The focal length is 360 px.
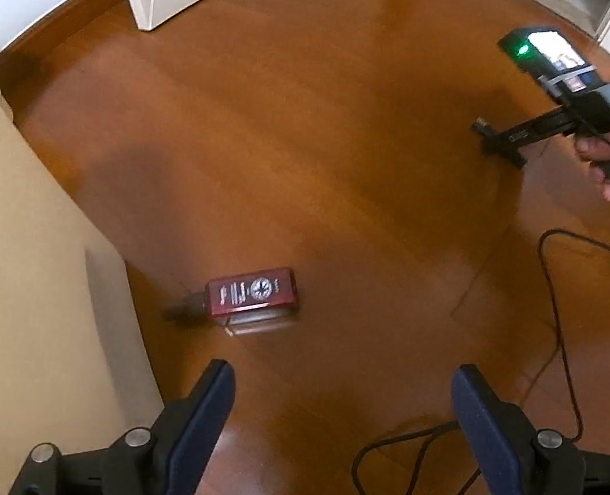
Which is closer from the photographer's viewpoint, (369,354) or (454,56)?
(369,354)

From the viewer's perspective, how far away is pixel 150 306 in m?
0.288

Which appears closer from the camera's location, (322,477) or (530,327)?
(322,477)

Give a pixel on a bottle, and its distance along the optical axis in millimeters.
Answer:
(252,295), 264 millimeters

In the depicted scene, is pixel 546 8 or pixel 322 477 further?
pixel 546 8

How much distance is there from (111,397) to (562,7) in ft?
3.795

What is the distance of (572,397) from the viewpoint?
0.236 m

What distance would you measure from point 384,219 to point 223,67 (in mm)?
308

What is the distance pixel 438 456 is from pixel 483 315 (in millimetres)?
127

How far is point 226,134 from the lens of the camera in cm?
37.1

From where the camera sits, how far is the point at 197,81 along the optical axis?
419 millimetres

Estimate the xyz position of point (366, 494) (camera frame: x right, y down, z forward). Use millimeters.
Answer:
(43, 186, 218)

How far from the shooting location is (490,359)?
0.850 ft

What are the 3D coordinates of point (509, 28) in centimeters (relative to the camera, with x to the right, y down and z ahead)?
(38.1, -43.9, 50.7)

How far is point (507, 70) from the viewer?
0.434 m

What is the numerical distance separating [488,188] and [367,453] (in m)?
0.284

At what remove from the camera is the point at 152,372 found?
0.263 metres

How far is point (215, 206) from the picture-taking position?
1.082ft
